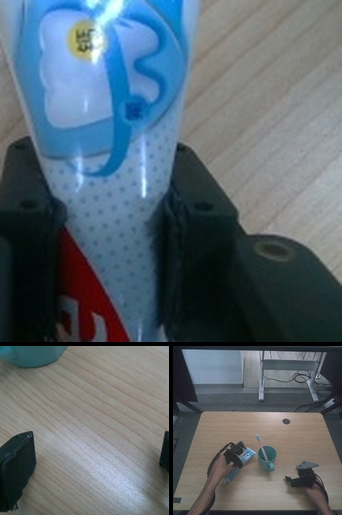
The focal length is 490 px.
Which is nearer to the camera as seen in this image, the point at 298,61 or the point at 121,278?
the point at 121,278

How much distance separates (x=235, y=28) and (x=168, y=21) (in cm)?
5.3

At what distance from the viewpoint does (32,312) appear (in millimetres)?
78

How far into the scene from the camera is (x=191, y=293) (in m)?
0.083

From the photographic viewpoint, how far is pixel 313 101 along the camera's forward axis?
5.44 inches

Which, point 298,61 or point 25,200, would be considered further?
point 298,61

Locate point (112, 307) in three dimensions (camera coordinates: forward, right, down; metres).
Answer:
(0.082, -0.010, 0.023)

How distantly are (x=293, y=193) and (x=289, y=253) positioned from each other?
0.062 metres

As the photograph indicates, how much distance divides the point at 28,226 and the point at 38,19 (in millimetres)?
33

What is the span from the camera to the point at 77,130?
3.06 inches

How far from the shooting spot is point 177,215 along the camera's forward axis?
0.272ft

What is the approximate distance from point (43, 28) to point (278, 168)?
3.21 inches

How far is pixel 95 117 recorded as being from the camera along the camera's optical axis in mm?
78

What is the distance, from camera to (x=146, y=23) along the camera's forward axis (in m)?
0.078

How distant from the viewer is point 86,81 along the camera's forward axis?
77 millimetres

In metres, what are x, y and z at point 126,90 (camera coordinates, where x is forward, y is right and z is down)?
(0.079, -0.007, -0.013)

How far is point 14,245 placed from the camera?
75 mm

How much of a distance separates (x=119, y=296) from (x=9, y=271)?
0.074ft

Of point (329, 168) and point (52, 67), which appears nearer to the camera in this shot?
point (52, 67)

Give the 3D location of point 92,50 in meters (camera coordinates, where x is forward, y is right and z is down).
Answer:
(0.077, -0.013, -0.019)
